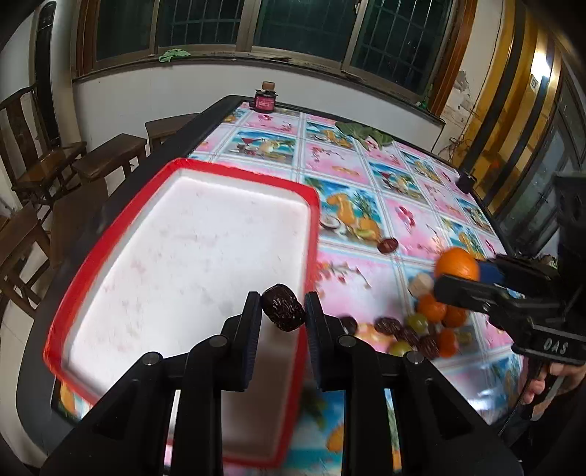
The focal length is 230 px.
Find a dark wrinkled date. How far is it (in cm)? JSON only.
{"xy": [279, 303], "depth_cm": 11.5}
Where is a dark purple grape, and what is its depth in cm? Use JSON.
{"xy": [387, 326], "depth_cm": 19.1}
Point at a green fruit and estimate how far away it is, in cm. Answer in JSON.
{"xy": [418, 321], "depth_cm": 19.1}
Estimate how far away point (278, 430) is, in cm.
12.4
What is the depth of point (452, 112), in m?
1.027
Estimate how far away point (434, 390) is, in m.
0.047
